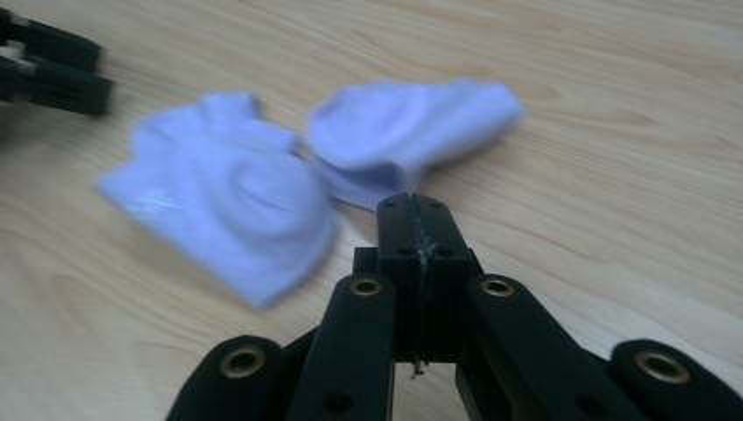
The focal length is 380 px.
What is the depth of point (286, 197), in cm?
17.5
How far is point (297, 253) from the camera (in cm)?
16.8
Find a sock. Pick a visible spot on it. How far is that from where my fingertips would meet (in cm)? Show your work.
Where the fingertips would meet: pixel (400, 239), depth: about 11.2 cm
Sock: pixel (391, 128), depth: about 17.6 cm
Ahead = object depth - fingertip depth = 17.6 - 11.2 = 6.4 cm
Right of the fingertips: about 0.1 cm
Down from the fingertips: about -4.6 cm
Total distance = sqrt(ahead^2 + right^2 + down^2) = sqrt(6.4^2 + 0.1^2 + (-4.6)^2) = 7.9 cm
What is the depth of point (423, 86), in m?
0.191
